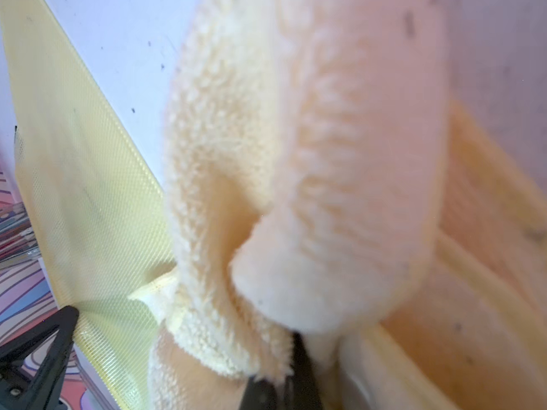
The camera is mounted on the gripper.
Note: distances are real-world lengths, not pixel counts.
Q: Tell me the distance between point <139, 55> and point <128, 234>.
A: 94 millimetres
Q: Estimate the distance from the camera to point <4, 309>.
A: 557 millimetres
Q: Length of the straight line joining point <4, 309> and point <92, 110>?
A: 607 millimetres
